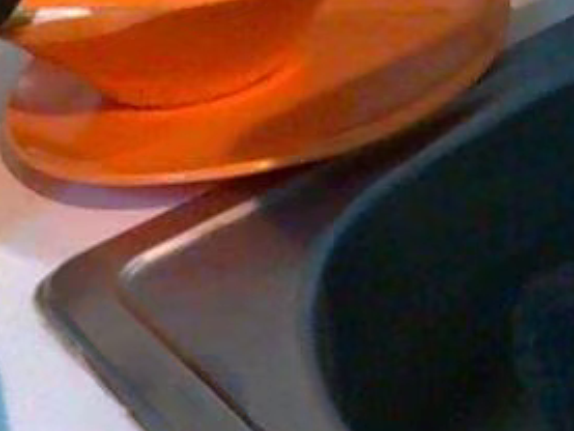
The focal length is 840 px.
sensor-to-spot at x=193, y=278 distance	245 mm.
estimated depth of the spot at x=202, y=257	254 mm.
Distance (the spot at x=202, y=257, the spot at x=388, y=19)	174 mm.
